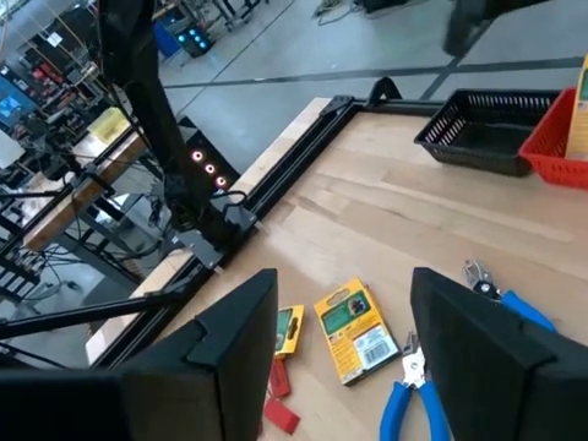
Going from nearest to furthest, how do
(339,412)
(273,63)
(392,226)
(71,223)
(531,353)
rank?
(531,353) → (339,412) → (392,226) → (71,223) → (273,63)

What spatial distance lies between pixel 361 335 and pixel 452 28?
0.33 metres

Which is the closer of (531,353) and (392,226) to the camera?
(531,353)

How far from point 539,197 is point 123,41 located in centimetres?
51.3

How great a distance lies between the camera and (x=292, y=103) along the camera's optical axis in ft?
11.15

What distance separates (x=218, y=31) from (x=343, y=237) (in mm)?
6411

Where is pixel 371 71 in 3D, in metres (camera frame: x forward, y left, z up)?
(2.960, -0.588, 1.121)

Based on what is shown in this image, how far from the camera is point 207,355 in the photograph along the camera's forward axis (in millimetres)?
61

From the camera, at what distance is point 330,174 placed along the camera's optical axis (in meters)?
0.72

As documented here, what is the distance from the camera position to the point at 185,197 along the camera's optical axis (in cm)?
65.6

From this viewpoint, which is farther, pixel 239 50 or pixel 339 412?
pixel 239 50

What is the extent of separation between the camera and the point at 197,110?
4845 millimetres

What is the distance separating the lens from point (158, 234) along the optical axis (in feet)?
9.19

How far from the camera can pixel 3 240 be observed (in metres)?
1.88

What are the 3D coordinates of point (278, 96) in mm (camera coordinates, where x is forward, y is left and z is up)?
(3681, 138, 1151)

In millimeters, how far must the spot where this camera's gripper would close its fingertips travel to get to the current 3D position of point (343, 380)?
361

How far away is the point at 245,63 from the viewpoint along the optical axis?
508.2cm

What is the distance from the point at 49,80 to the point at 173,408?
5487 millimetres

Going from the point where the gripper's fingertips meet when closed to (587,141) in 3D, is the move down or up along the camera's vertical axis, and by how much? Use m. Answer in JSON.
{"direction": "up", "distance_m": 0.103}

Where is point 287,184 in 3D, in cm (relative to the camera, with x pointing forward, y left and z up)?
(77.0, 1.2, 7.0)

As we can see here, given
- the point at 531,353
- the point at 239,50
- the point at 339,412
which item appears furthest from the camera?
the point at 239,50

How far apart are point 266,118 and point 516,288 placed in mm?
3284

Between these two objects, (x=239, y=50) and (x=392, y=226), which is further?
(x=239, y=50)

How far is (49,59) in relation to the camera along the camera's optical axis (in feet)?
14.62

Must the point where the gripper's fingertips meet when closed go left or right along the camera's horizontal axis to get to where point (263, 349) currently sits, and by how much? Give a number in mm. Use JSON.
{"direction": "left", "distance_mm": 22}

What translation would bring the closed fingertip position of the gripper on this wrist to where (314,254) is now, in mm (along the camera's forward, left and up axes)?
(500, -16, -33)

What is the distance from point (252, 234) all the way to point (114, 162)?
1309 mm
